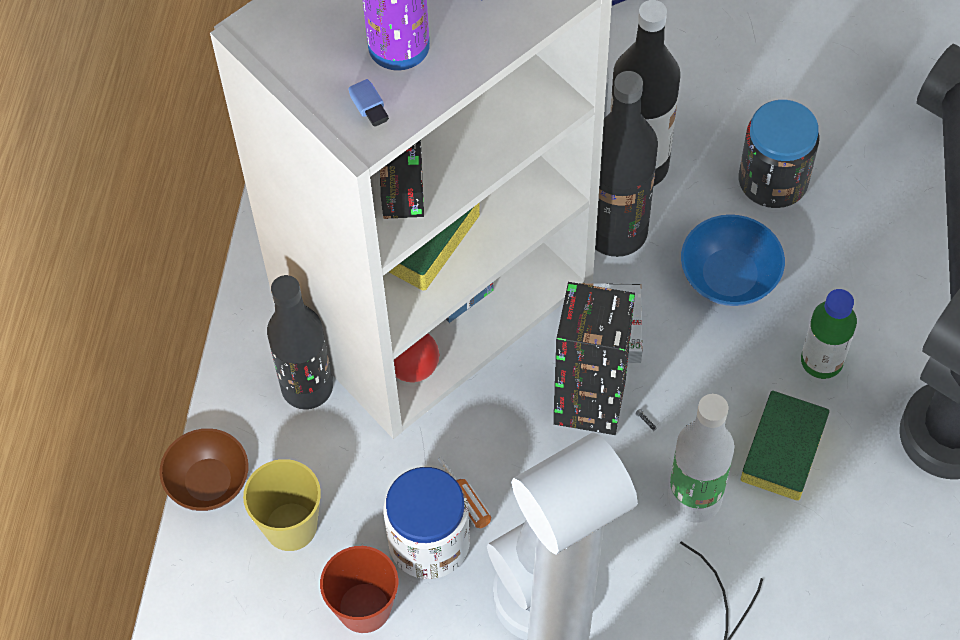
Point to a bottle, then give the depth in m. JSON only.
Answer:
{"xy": [625, 171], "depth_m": 2.114}

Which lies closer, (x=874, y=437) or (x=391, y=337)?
(x=391, y=337)

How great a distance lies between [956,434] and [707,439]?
1.018 ft

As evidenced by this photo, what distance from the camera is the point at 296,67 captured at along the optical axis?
1.745m

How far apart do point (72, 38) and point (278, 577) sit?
0.623 m

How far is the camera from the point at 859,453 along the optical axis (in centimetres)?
215.3

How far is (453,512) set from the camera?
200.5cm

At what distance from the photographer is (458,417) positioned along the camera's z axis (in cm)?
218.3

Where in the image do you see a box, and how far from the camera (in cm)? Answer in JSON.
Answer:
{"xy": [592, 357], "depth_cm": 201.2}

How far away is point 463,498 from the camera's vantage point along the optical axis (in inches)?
79.30

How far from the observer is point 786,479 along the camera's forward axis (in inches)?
82.94

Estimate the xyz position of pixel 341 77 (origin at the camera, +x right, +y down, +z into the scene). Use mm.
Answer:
(-125, -219, 1739)

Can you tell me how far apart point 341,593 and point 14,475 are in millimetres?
372

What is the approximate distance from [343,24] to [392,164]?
0.507ft

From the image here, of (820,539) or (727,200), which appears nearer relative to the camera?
(820,539)

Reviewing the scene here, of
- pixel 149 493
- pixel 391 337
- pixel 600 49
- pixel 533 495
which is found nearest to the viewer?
pixel 533 495

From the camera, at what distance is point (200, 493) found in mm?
2141

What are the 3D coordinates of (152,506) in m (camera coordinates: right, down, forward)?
(-0.455, 0.259, 2.679)

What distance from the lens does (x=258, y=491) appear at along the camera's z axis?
2080 millimetres
